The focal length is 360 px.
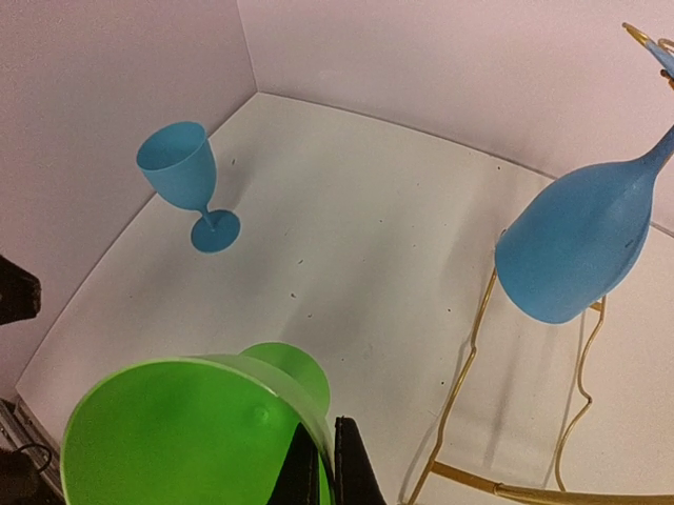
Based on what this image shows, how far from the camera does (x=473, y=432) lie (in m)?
0.332

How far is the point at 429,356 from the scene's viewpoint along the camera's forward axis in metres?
0.384

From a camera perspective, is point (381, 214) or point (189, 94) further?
point (189, 94)

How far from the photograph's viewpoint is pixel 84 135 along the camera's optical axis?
395mm

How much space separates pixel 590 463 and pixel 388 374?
0.891ft

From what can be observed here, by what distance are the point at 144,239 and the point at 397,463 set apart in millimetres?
460

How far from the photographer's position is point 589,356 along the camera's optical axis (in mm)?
358

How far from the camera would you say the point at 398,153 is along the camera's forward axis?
559mm

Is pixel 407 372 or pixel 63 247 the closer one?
pixel 407 372

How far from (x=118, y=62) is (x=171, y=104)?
0.418 feet

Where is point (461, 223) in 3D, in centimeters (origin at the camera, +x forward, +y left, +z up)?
(47.8, -18.3, 4.1)

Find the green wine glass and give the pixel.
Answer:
[180, 436]

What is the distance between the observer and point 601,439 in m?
0.301

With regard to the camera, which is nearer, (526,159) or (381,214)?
(381,214)

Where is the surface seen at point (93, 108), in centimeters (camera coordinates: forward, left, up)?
(39.0, 31.8, 19.4)

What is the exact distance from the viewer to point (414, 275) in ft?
1.447

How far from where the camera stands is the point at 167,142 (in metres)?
0.386

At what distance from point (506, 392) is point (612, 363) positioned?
162 millimetres
